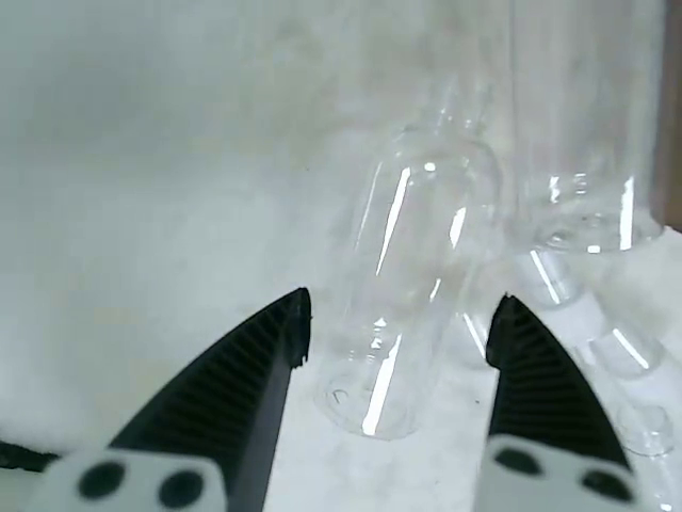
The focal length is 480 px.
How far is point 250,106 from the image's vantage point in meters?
0.15

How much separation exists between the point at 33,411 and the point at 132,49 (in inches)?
5.49

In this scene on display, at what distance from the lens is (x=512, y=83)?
0.521 ft

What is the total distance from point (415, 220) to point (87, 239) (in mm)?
113

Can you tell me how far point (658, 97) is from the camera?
0.16 meters

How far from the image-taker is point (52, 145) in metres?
0.15

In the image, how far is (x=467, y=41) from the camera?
153mm

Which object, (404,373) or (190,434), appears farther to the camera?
(404,373)

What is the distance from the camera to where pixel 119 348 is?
0.586 ft

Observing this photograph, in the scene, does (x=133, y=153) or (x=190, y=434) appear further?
(x=133, y=153)

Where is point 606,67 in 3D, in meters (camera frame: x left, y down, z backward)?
(-0.085, -0.062, -0.159)

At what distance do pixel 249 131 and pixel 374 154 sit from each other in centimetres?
4.2

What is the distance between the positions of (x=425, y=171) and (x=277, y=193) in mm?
52

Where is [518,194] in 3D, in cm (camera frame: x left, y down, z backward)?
(-6.0, -2.2, -17.1)

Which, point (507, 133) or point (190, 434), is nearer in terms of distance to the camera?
point (190, 434)

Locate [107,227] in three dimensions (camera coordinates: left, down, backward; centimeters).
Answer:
(8.2, -1.0, -16.4)

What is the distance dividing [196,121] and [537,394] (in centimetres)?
12.5

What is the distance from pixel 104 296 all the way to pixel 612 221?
0.610ft

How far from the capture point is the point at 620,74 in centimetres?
16.0

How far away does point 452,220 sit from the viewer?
0.567 feet

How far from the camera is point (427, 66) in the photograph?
0.15 meters
